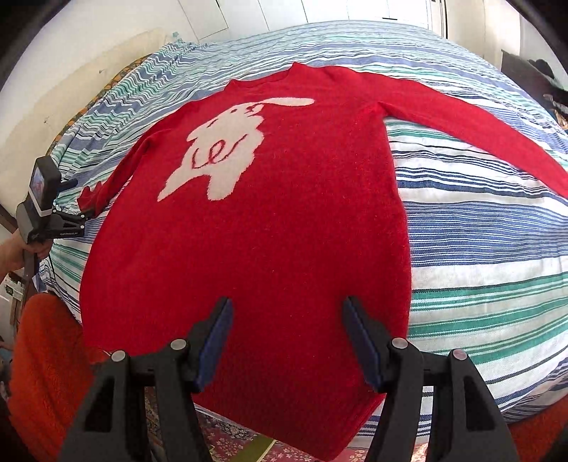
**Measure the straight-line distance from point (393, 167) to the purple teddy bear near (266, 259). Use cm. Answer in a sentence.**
I don't see any purple teddy bear in this image.

